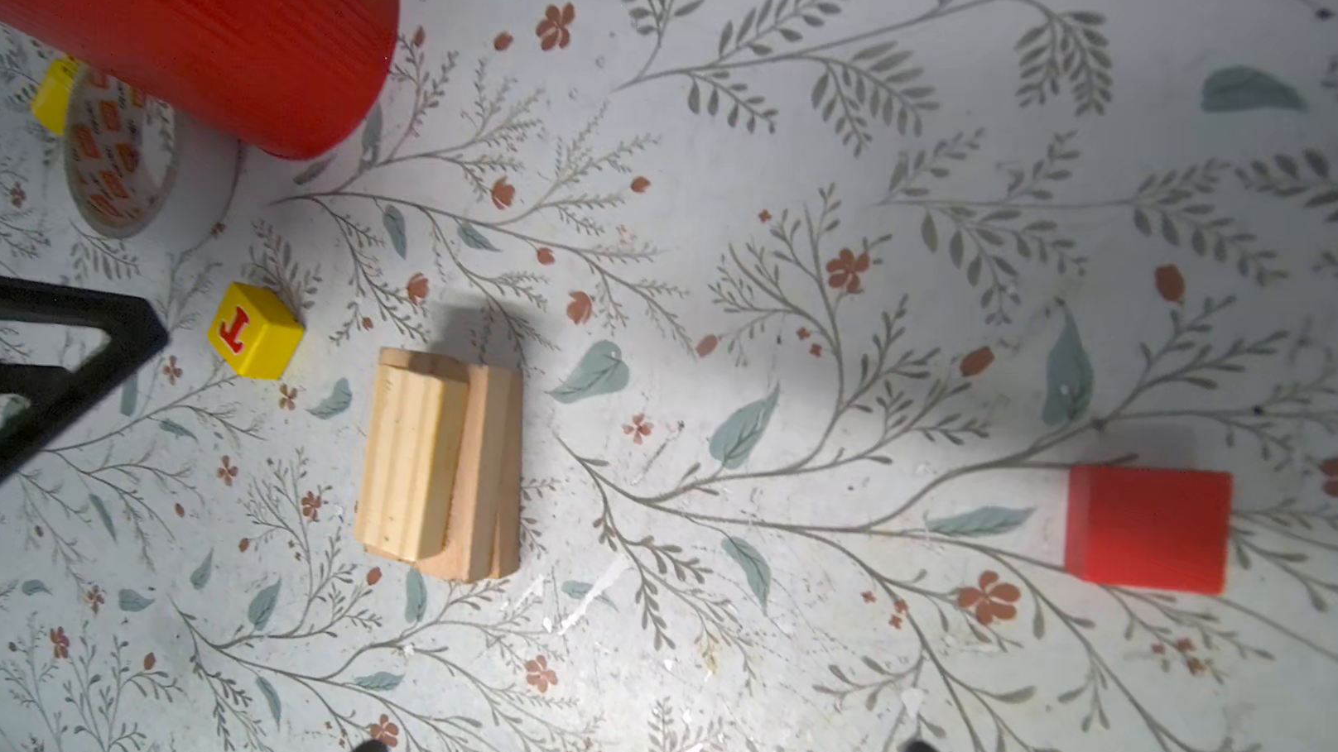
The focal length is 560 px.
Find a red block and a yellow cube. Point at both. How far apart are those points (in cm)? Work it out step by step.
Red block: pixel (1146, 519), depth: about 14.7 cm
Yellow cube: pixel (257, 333), depth: about 24.6 cm
Gap in the image plane: about 31.0 cm
Depth gap = 24.6 - 14.7 = 9.9 cm
Total distance = sqrt(gap in the image plane^2 + depth gap^2) = sqrt(31.0^2 + 9.9^2) = 32.5 cm
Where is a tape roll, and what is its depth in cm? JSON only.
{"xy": [124, 123], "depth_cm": 29.2}
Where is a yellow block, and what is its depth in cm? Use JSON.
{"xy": [53, 96], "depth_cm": 28.0}
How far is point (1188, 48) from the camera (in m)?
0.152
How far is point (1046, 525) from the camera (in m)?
0.167
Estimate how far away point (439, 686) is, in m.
0.243
